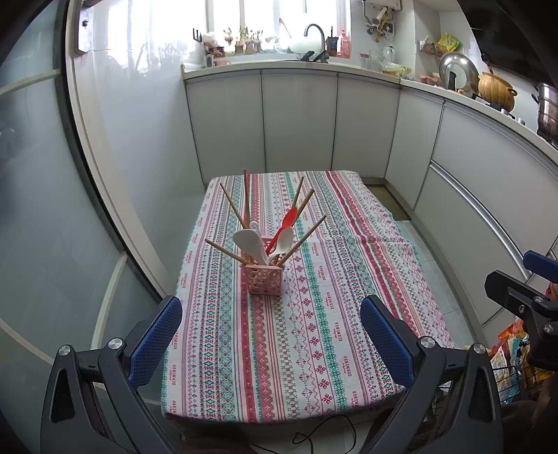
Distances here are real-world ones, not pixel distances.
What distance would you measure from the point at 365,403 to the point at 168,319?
0.369 meters

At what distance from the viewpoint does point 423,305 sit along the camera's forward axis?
38.7cm

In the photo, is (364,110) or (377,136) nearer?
(364,110)

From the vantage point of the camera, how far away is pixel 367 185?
136.8 cm

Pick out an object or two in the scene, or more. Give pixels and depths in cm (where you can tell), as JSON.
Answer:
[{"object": "glass door", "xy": [35, 210]}, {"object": "red spoon", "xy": [288, 221], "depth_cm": 37.2}, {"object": "pink perforated holder", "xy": [263, 279], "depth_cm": 39.7}, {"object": "striped tablecloth", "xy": [314, 335], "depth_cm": 36.9}]

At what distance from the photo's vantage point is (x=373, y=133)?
1.099 meters

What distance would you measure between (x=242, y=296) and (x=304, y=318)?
135 mm

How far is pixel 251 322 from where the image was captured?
15.41 inches

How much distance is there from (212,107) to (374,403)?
4.329 ft

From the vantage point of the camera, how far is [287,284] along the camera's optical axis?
0.455 m

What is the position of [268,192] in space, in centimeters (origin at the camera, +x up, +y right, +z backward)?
(15.1, -1.6, -73.3)

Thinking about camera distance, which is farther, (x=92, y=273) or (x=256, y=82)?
(x=256, y=82)

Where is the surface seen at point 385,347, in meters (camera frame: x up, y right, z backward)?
(-0.050, 0.051, -0.077)

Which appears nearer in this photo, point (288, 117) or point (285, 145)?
point (288, 117)

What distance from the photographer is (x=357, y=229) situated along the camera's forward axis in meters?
0.579

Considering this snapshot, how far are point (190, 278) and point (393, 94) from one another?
1370 millimetres

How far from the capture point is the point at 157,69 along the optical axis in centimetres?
55.8
